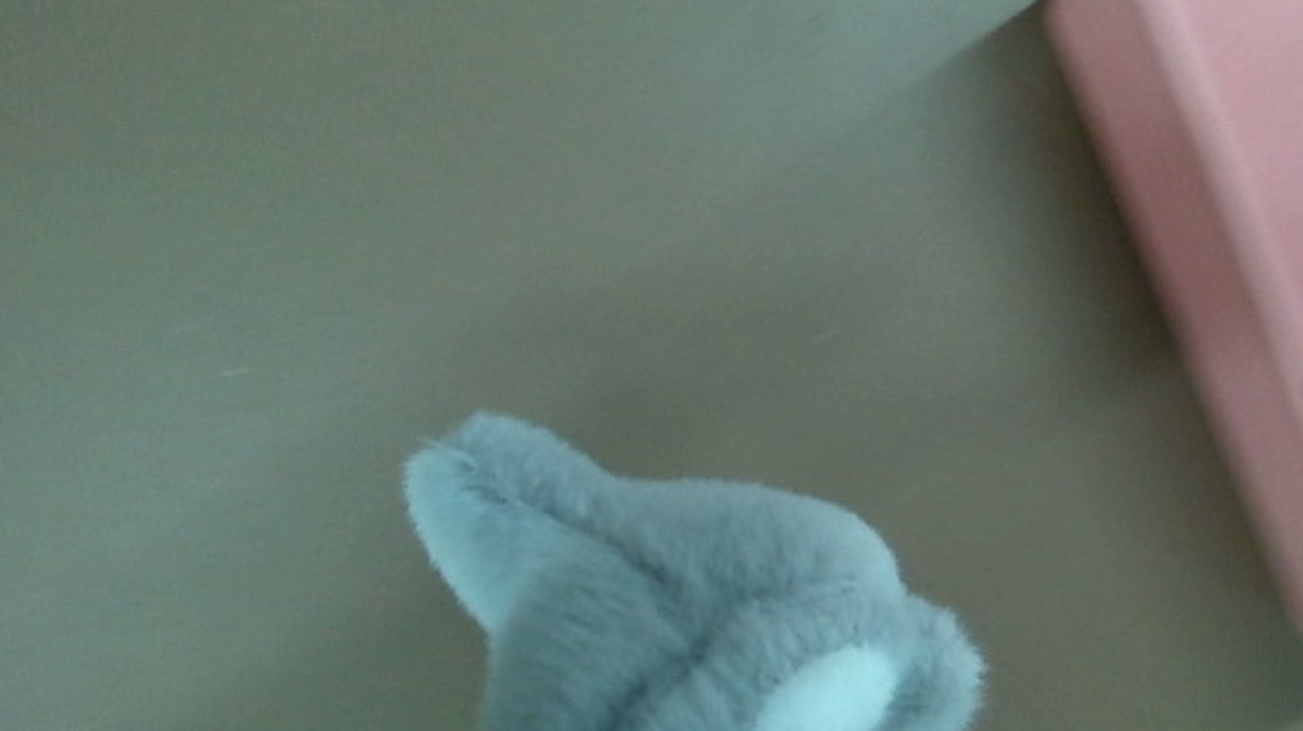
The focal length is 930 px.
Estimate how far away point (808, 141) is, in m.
0.349
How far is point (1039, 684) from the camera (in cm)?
40.5
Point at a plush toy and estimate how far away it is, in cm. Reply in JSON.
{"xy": [706, 644], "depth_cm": 12.6}
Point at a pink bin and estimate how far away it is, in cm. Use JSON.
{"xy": [1289, 41], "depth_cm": 34.5}
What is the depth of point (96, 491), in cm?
37.1
